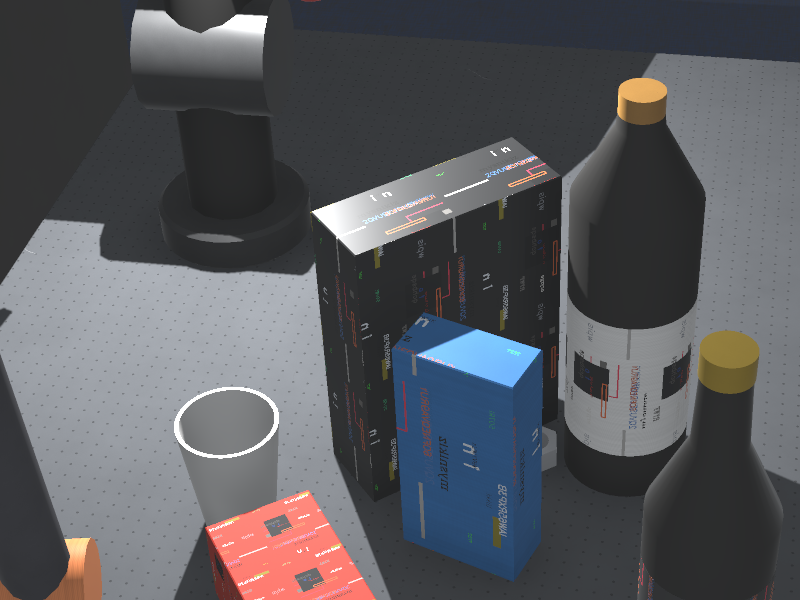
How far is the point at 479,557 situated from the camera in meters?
1.113

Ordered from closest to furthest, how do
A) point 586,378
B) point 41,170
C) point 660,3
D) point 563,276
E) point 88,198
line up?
point 586,378, point 563,276, point 88,198, point 41,170, point 660,3

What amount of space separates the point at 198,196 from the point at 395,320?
0.370m

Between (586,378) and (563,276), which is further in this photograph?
(563,276)

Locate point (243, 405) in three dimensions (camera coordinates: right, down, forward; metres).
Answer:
(-0.110, 0.074, 1.142)

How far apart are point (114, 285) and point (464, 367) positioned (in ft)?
1.557

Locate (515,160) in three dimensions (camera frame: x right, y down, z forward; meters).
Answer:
(0.079, -0.096, 1.116)

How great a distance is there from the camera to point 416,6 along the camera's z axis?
128.67 inches

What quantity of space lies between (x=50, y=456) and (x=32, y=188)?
1.460 feet

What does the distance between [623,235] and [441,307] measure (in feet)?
0.472

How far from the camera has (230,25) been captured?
129.2 centimetres

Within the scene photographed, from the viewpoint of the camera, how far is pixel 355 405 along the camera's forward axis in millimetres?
1137

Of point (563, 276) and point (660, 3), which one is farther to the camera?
point (660, 3)

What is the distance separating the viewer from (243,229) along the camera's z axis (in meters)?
1.390

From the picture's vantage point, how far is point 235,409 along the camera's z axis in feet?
3.758

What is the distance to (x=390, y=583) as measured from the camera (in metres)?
1.114

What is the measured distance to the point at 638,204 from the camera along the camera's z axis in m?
1.022
